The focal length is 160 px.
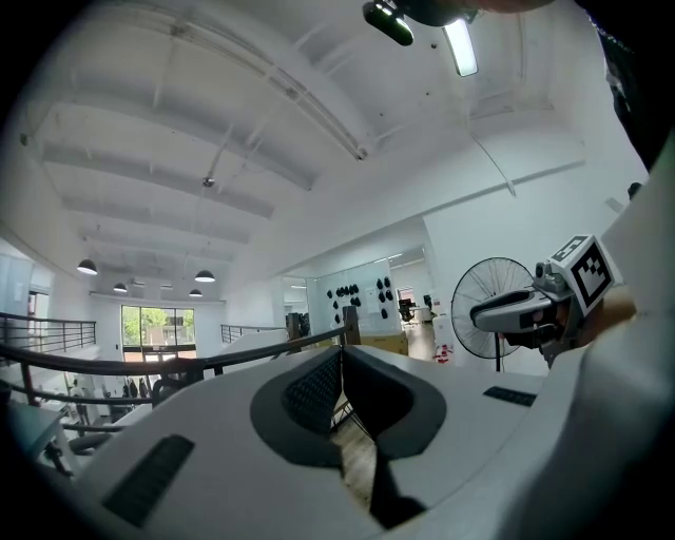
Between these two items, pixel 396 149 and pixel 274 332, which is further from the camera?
pixel 274 332

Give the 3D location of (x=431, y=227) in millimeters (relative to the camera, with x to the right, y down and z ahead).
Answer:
(1024, -455, 1579)

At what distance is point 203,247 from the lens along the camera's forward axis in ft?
13.486

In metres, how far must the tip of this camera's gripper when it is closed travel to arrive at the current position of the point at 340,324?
4.544

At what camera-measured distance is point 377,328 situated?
3.737 metres

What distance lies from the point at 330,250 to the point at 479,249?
6.212ft

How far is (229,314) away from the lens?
4.902m

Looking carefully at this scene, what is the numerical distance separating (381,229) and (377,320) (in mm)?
2591

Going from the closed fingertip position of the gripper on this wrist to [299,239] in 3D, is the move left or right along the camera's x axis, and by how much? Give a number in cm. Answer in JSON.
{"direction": "left", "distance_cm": 73.7}

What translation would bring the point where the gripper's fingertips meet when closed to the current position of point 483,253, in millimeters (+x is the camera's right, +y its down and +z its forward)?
(1413, -200, 1133)

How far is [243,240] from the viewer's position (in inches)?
169.72

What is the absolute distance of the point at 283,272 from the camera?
129.03 inches

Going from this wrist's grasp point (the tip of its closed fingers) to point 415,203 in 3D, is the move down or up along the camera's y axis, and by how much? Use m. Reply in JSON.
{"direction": "up", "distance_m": 0.806}

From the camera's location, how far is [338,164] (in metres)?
2.471

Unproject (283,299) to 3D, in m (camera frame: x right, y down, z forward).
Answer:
(-1.452, 0.799, 4.004)

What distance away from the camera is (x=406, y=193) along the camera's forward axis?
1720mm

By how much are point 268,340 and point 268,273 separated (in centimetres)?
150.2

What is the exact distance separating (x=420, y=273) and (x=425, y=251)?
11.465 ft

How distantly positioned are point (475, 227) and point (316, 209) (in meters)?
2.301

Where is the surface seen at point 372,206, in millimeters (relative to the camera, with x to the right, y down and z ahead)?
(449, -822, 1990)

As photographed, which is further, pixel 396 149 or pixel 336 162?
pixel 336 162

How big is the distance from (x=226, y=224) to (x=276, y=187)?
6.362 feet

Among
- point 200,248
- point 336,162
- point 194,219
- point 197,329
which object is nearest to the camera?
point 336,162

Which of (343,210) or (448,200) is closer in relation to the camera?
(448,200)

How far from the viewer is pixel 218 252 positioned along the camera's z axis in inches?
183.18

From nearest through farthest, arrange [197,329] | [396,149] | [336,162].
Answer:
[396,149]
[336,162]
[197,329]

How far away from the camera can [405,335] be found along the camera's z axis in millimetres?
3243
